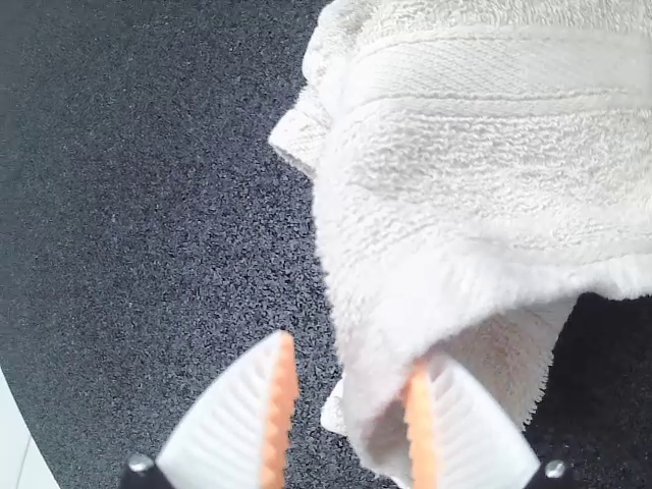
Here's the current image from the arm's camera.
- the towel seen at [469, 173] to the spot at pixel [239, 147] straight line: 13.3 centimetres
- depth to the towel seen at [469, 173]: 12.8 centimetres
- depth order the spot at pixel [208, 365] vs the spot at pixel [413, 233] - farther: The spot at pixel [208, 365]
